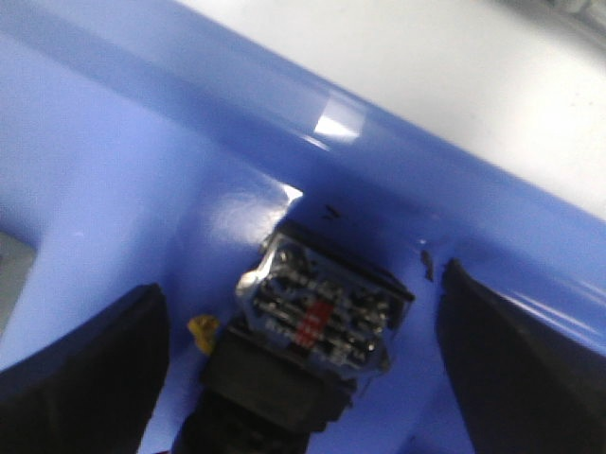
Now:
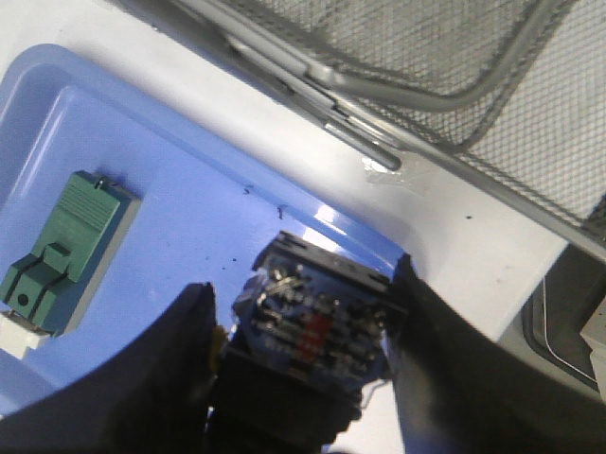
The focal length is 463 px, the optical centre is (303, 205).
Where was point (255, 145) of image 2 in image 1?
[339, 85]
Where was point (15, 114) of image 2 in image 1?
out of view
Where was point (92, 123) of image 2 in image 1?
out of view
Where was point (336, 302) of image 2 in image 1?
moved
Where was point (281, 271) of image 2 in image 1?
moved
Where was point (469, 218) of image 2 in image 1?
out of view
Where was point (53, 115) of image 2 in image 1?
out of view
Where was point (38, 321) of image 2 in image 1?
out of view
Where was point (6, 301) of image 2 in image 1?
out of view
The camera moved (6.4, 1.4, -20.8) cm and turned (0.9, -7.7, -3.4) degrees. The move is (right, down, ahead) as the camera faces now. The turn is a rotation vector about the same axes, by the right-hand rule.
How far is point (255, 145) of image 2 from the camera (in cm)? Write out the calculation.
In image 1: (339, 85)
Lens distortion: small
Without the rotation = (339, 85) rotated by (-0.9, 7.7, 3.4) degrees = (409, 95)
Shift in x = 409 - 255 = 154 px
Pixels from centre = 409 - 303 = 106 px
Depth = (focal length * move right - pixels from centre * move ahead) / shift = (463 * 6.4 - 106 * (-20.8)) / 154 = (2963.2 - (-2204.8)) / 154 = 5168 / 154 = 33.6 cm
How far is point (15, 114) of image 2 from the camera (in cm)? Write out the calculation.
In image 1: out of view, so can't triangulate
Depth by eye: about 33.9 cm
